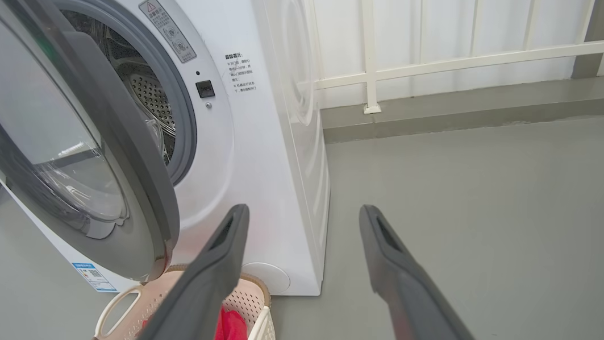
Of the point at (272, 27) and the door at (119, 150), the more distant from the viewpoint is the point at (272, 27).
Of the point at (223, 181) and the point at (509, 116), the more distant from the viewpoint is the point at (509, 116).
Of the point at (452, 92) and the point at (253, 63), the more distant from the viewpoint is the point at (452, 92).
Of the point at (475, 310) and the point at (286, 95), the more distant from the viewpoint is the point at (475, 310).
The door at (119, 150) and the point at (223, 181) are 8.6 inches apart.
